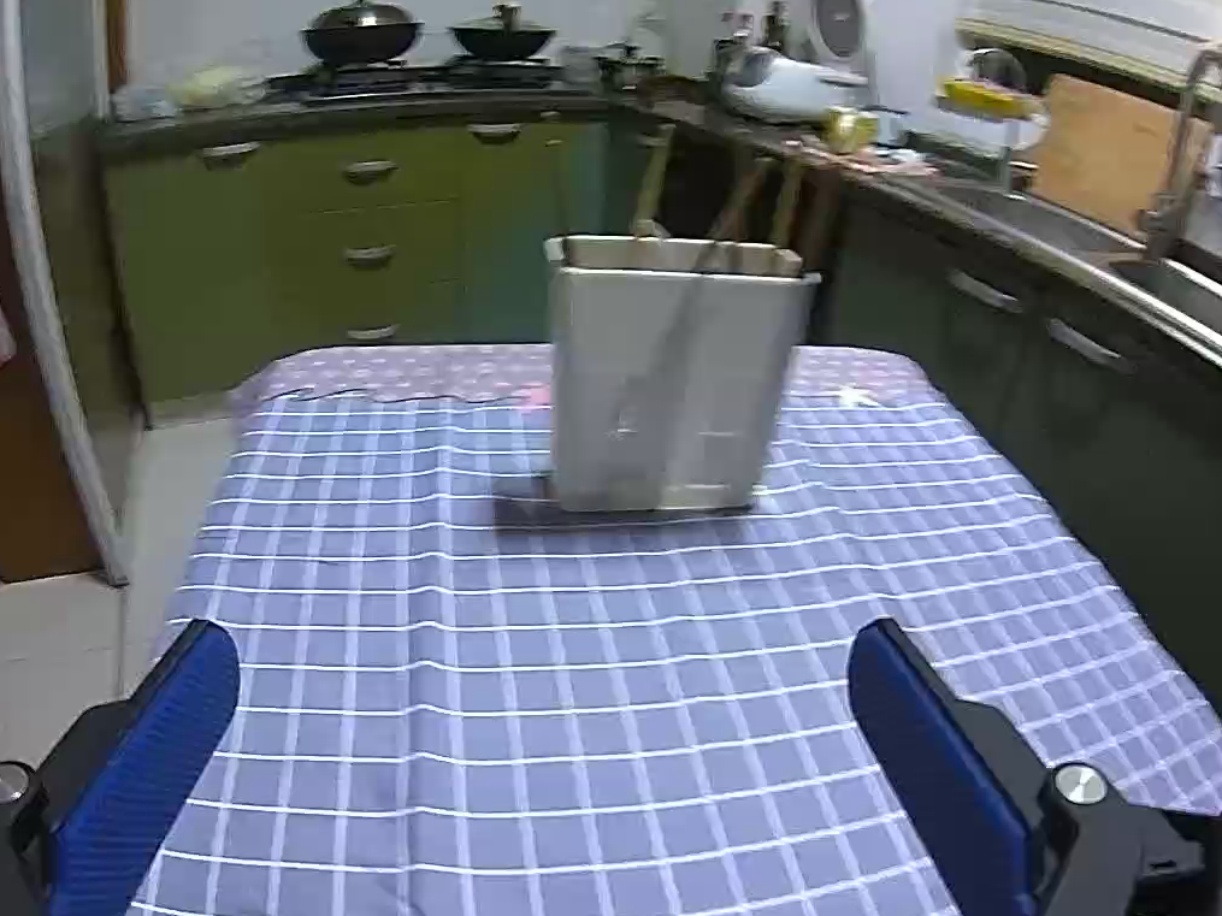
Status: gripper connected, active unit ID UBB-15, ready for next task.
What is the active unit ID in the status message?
UBB-15
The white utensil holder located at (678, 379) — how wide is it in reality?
14 centimetres
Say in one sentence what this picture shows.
A pale container holding long-handled utensils stands on a cloth-covered table in a kitchen, with two blue gripper fingers in the foreground.
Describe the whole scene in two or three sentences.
A kitchen with green cabinets and a dark countertop surrounds a table covered by a checked cloth. A pale container with long sticks or utensils poking out stands toward the far side of the table. Pans sit on the stove at the back, and a sink is on the right.
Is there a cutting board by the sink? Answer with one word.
Yes
